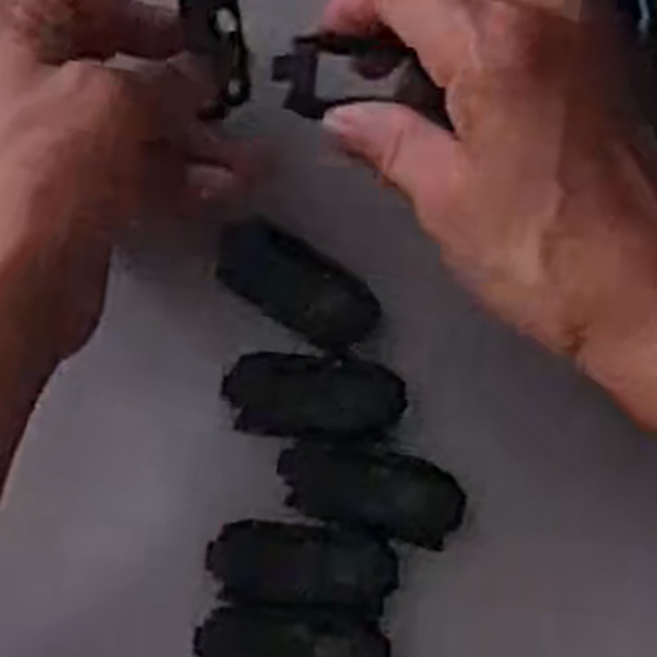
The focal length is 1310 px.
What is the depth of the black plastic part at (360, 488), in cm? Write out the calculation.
Edge pixels: (277, 463), (465, 514)
True size ~ 5.5 cm
Size in the image = sqrt((465 - 277)**2 + (514 - 463)**2) = 195 px
Distance = focal length * true size / size in the image = 1310 * 5.5 / 195 = 36.9 cm
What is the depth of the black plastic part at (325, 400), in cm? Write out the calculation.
Edge pixels: (220, 392), (408, 400)
True size ~ 5.4 cm
Size in the image = sqrt((408 - 220)**2 + (400 - 392)**2) = 188 px
Distance = focal length * true size / size in the image = 1310 * 5.4 / 188 = 37.6 cm
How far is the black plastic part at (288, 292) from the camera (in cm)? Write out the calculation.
Edge pixels: (220, 233), (374, 334)
True size ~ 5.4 cm
Size in the image = sqrt((374 - 220)**2 + (334 - 233)**2) = 184 px
Distance = focal length * true size / size in the image = 1310 * 5.4 / 184 = 38.4 cm
